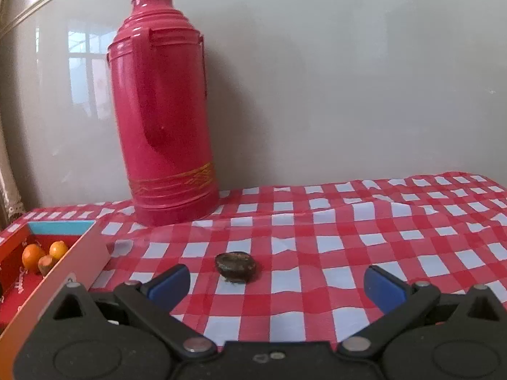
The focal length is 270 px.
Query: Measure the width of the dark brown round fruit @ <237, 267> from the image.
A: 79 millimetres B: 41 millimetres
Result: B: 41 millimetres
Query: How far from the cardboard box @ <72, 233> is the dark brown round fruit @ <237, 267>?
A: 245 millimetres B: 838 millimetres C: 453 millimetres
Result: A: 245 millimetres
